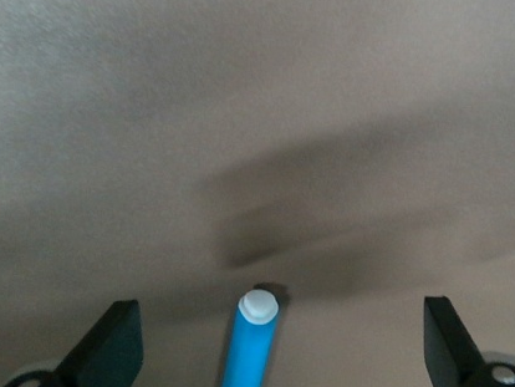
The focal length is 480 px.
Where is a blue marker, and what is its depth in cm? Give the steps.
Location: (258, 307)
Endpoints: (228, 357), (266, 364)
Size in the image = sqrt((266 - 228)^2 + (364 - 357)^2) = 39 px
True size ≈ 1.5 cm
Depth = focal length * true size / size in the image = 480 * 1.5 / 39 = 18.5 cm
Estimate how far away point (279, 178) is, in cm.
17.0
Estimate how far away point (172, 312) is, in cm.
19.3
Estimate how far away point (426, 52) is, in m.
0.153
